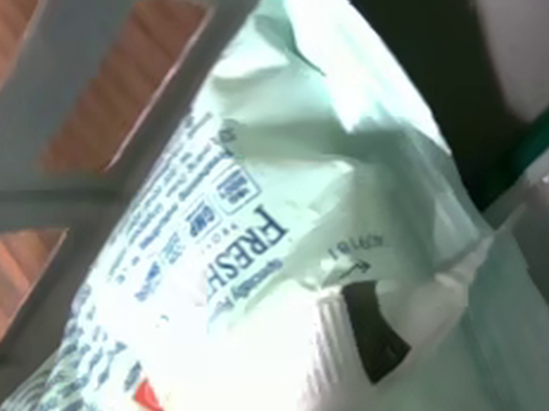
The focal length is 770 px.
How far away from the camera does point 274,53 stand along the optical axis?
10.9cm

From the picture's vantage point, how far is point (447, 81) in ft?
0.401

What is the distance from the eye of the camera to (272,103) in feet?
0.347

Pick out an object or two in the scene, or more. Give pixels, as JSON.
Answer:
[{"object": "pale green packet", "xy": [274, 374]}]

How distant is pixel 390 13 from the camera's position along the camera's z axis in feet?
0.412

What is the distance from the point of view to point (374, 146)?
10.3 centimetres

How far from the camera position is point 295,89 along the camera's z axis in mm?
106
